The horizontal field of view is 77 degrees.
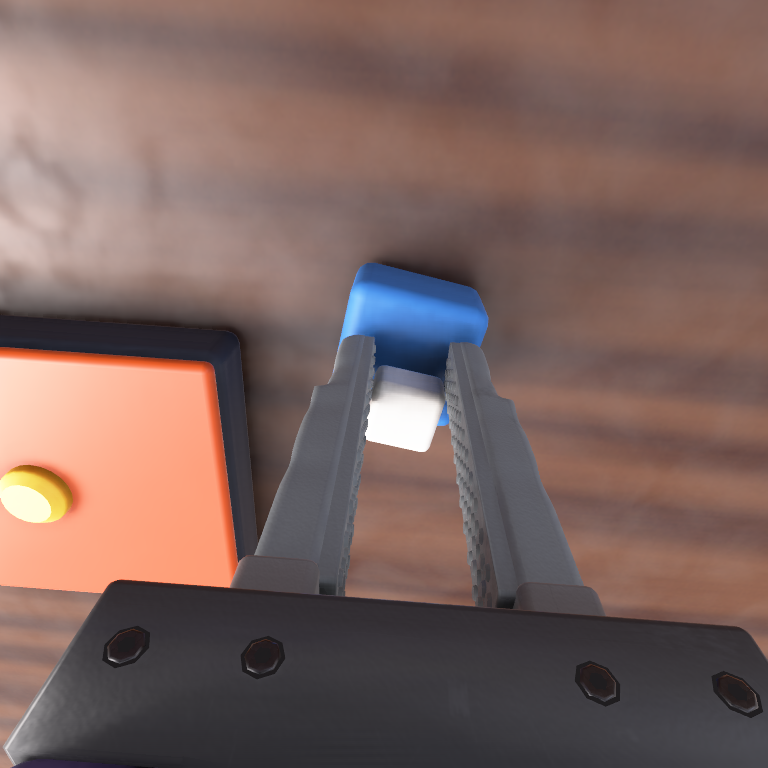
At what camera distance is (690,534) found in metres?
0.252

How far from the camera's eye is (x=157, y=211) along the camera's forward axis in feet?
0.613

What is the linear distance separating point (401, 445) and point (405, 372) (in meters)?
0.025

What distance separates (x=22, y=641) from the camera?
32.2 cm

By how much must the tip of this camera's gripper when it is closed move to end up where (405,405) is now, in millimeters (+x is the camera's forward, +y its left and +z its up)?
(-10, 2, -15)

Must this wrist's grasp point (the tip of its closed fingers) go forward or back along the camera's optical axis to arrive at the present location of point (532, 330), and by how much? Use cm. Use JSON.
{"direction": "forward", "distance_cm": 3.5}

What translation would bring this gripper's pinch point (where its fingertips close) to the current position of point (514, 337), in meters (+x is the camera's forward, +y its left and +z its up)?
(0.037, -0.046, 0.012)

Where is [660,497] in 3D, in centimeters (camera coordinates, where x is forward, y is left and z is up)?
(24.1, -13.8, -5.6)

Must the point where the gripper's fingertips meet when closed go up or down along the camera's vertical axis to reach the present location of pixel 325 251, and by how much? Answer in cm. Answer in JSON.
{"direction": "up", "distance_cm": 4.4}

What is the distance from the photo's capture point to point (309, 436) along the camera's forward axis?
109 mm

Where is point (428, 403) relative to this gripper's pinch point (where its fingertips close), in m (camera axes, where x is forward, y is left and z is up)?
(-0.011, -0.005, -0.014)

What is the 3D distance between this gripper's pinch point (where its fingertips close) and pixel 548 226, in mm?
75

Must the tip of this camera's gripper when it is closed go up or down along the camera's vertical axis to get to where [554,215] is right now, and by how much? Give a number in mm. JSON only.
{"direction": "up", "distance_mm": 55}

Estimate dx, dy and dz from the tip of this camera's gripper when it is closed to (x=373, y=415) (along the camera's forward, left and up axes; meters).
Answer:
(-0.008, 0.013, -0.018)

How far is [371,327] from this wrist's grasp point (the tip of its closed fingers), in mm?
18

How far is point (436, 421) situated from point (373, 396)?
2.3 centimetres

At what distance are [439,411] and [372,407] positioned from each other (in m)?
0.022

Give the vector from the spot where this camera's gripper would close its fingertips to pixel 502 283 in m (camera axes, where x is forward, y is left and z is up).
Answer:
(0.026, -0.038, 0.032)

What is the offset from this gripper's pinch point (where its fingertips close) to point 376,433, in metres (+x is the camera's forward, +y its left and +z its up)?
(-0.005, 0.012, -0.025)

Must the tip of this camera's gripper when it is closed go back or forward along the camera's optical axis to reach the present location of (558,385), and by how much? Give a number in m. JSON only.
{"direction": "forward", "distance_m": 0.047}
